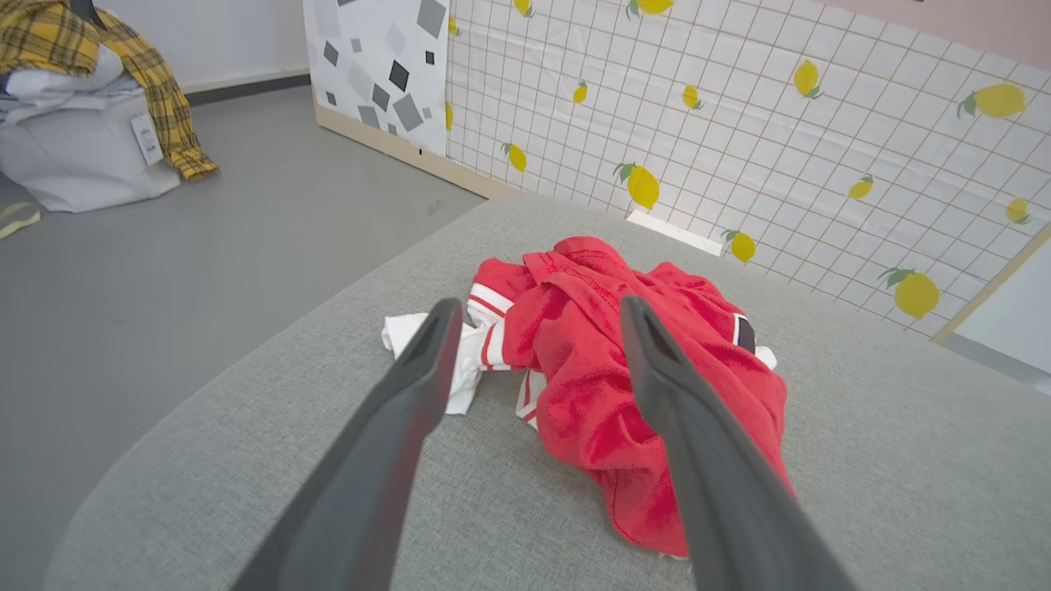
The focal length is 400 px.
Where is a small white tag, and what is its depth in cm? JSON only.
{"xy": [144, 130], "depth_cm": 92.3}
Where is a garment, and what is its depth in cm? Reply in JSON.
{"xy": [548, 298], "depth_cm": 22.5}
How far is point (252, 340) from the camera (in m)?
0.722
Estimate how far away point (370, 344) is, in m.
0.279
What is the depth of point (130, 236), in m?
0.875
